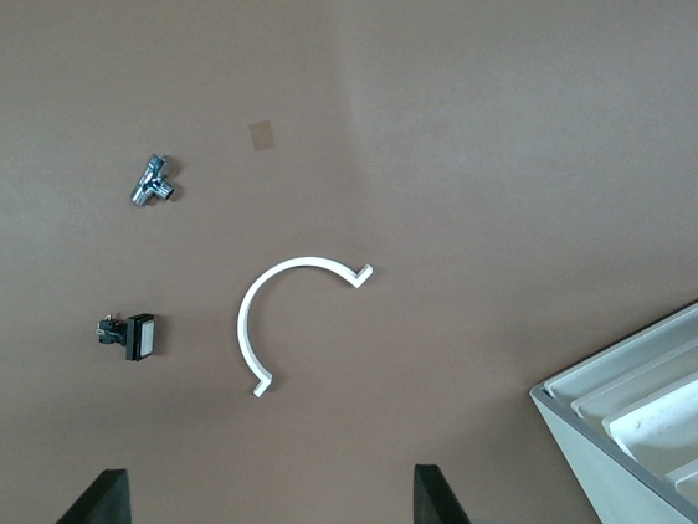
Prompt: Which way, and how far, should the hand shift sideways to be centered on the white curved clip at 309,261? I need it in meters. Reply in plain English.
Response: The left-right offset of the white curved clip at 309,261 with respect to the end effector is 0.016 meters to the right.

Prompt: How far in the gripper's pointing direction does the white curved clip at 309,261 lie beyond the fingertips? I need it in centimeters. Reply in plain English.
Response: Counting only the direction the gripper points, the white curved clip at 309,261 is ahead of the jaw tips by 39.4 centimeters.

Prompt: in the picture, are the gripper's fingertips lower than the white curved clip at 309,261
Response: Yes.

